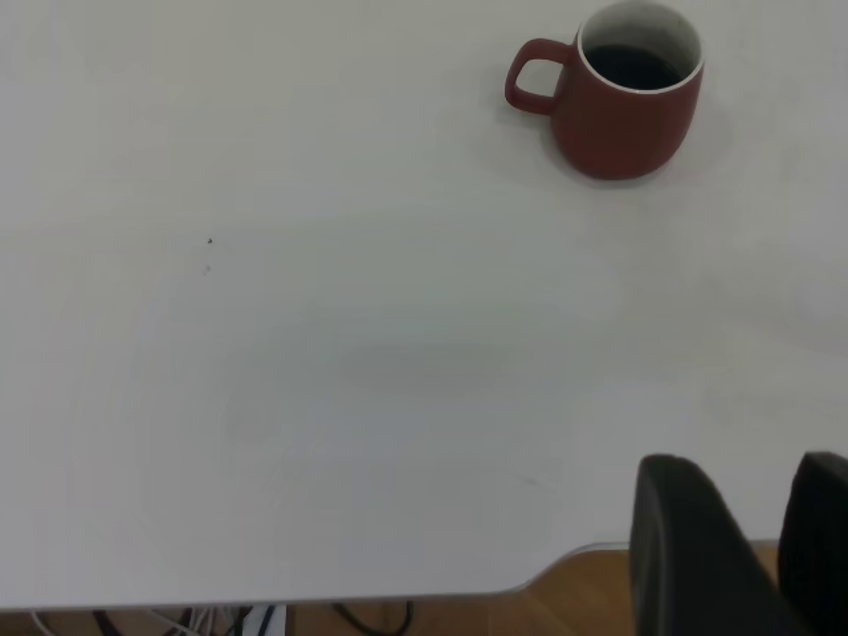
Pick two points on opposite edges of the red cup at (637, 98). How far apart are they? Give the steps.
True span ~ 10.1 cm
Edge pixels: (575, 38), (681, 142)
Apparent span = sqrt((681 - 575)**2 + (142 - 38)**2) = 148 px
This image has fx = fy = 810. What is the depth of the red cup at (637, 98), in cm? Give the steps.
Depth = focal length * true span / apparent span = 810 * 10.1 / 148 = 55.3 cm
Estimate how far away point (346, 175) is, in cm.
57.4
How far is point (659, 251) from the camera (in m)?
0.544
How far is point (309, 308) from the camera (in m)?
0.529
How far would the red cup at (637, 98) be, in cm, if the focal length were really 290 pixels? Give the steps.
Depth = focal length * true span / apparent span = 290 * 10.1 / 148 = 19.8 cm
